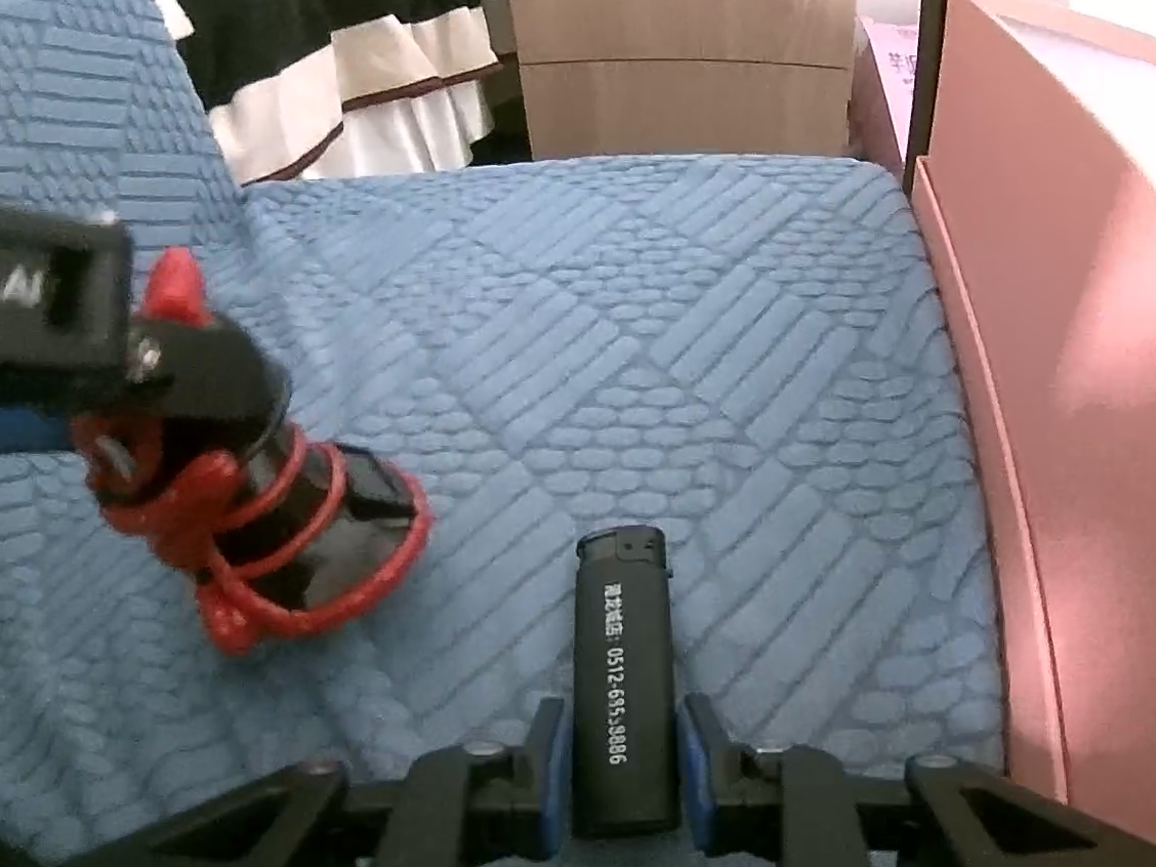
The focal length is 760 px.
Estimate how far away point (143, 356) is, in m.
0.104
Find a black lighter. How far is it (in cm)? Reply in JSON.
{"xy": [619, 679], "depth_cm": 14.7}
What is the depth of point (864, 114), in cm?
101.4
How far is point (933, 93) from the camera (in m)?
0.286
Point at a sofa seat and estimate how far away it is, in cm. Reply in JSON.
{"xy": [658, 311], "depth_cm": 27.5}
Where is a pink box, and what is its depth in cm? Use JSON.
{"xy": [1119, 413], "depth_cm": 12.6}
